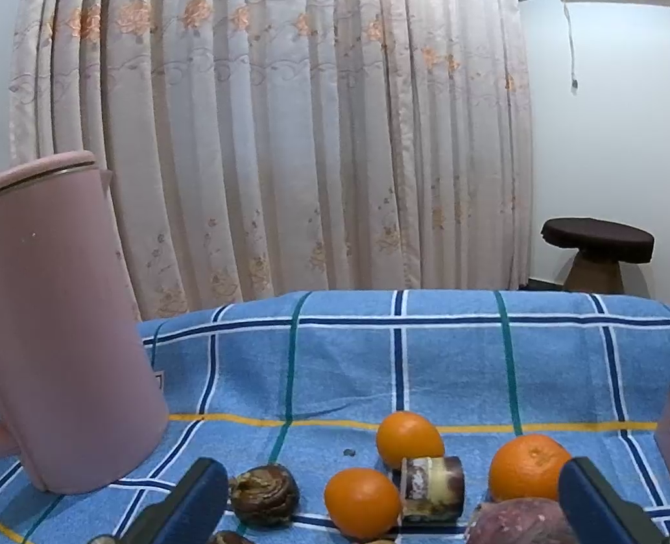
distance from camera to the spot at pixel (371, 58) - 1159 millimetres.
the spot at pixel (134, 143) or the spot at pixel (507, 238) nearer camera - The spot at pixel (134, 143).
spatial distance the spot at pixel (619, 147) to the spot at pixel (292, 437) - 2472 millimetres.
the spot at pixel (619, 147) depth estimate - 1834 millimetres.
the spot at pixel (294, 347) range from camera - 291 millimetres.
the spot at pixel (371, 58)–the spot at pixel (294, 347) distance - 1159 millimetres.
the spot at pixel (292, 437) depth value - 245 millimetres.
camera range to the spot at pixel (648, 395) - 205 millimetres.
